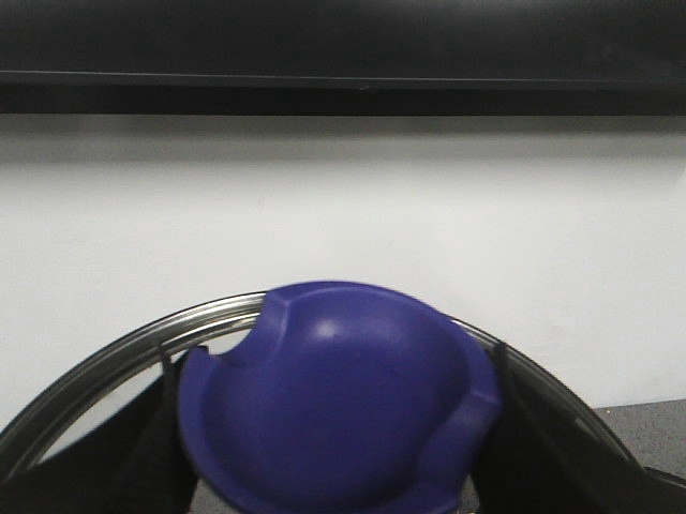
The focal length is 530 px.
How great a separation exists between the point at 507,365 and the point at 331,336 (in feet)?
0.126

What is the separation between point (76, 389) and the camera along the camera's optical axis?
16.1cm

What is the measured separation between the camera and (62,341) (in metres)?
0.406

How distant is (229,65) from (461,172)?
0.650ft

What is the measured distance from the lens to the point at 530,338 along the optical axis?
1.577 feet

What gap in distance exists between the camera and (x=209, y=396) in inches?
3.96

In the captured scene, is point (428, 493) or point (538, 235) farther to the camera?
point (538, 235)

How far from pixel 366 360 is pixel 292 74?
21.7 cm

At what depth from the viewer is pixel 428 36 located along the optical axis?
316 millimetres

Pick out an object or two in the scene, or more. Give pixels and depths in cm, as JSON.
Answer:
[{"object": "metal-rimmed lid", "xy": [95, 359], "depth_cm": 17.1}]

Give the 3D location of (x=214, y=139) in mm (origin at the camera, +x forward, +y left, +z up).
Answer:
(366, 89, 67)

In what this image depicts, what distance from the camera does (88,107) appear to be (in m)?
0.280

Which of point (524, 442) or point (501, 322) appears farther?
point (501, 322)

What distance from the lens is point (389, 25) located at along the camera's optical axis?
312mm

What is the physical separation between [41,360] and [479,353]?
40.5cm

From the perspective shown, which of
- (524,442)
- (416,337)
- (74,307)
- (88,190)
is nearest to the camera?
(524,442)

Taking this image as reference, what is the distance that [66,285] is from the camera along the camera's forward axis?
389 millimetres

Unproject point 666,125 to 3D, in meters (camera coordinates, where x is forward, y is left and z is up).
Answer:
(0.423, -0.256, 0.087)
